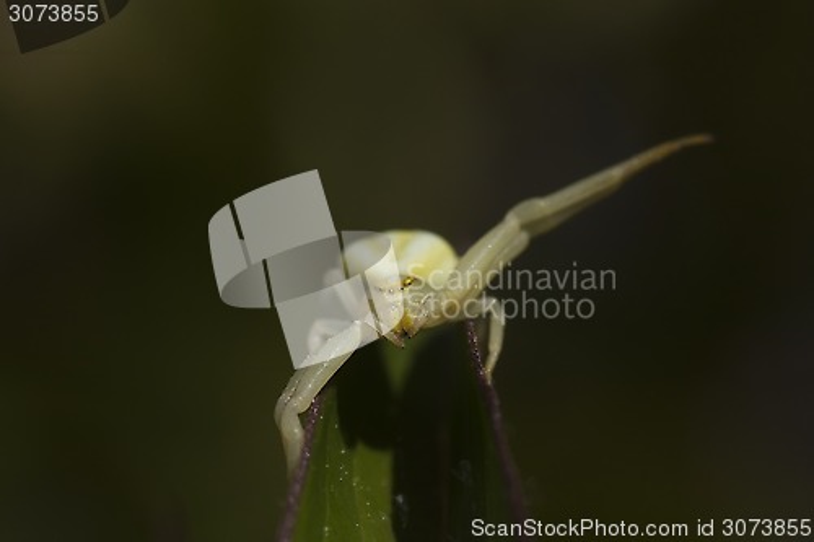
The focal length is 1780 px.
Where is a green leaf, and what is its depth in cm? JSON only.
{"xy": [404, 448], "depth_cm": 7.2}
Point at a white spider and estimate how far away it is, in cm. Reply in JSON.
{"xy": [448, 292], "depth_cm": 6.7}
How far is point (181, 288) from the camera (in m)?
0.091
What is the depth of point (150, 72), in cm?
9.9
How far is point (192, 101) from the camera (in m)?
0.097
